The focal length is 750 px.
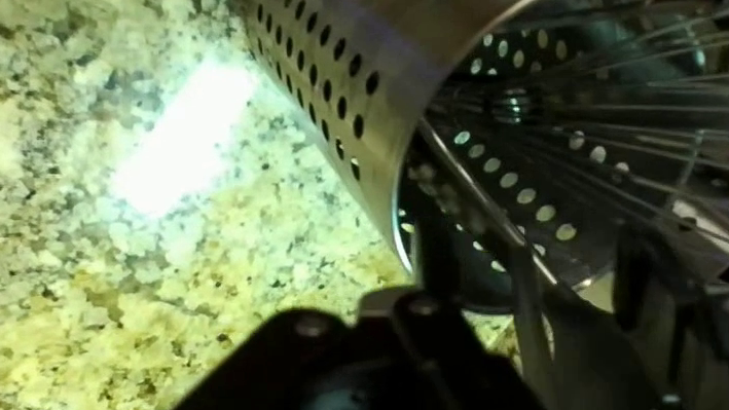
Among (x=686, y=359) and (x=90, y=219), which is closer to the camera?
(x=686, y=359)

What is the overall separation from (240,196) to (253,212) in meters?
0.014

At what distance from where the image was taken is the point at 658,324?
14.3 centimetres

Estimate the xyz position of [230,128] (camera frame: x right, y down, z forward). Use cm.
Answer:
(-6.8, -3.9, 39.1)

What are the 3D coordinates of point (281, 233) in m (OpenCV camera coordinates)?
(-0.048, 0.017, 0.437)

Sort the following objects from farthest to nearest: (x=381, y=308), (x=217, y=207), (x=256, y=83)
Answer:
(x=217, y=207) → (x=256, y=83) → (x=381, y=308)

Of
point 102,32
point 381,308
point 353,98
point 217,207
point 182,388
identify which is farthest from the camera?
point 182,388

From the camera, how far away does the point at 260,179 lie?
0.414 metres

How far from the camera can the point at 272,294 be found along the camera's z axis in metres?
0.457

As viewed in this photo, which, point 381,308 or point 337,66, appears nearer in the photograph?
point 381,308

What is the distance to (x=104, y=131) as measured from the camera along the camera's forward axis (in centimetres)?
36.8

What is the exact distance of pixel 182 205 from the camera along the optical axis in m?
0.404

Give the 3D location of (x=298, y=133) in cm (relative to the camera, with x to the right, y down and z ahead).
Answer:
(-3.5, -3.9, 40.8)

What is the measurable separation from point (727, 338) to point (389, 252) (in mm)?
361

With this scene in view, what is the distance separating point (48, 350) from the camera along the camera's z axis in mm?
419

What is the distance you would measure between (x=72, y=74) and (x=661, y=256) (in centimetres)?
28.6

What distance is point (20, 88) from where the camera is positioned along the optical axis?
344mm

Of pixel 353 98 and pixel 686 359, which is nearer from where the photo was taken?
pixel 686 359

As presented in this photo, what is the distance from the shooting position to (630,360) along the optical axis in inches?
5.85

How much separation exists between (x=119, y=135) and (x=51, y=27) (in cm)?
5.9

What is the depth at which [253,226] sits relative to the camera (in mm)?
427

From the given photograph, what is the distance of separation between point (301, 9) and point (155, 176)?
0.139 meters

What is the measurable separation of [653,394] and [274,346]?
74 millimetres
